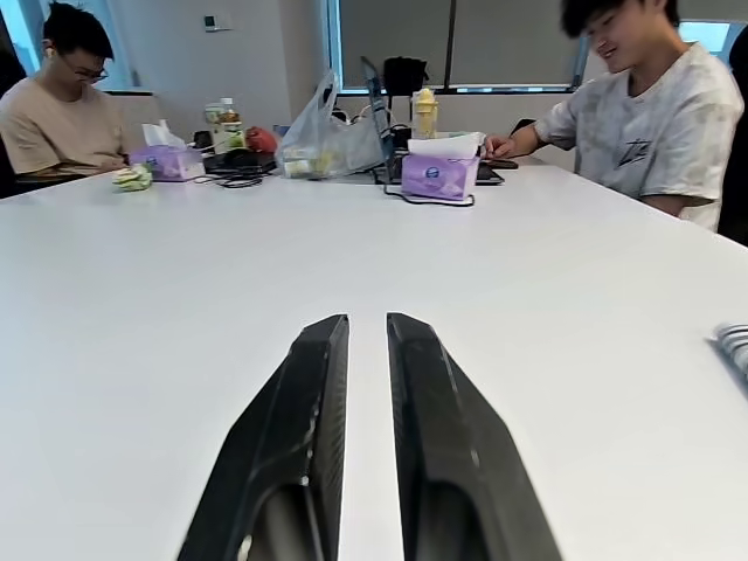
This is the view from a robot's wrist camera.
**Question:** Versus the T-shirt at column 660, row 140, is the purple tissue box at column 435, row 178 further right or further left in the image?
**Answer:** left

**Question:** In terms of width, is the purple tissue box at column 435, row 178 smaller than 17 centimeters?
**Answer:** yes

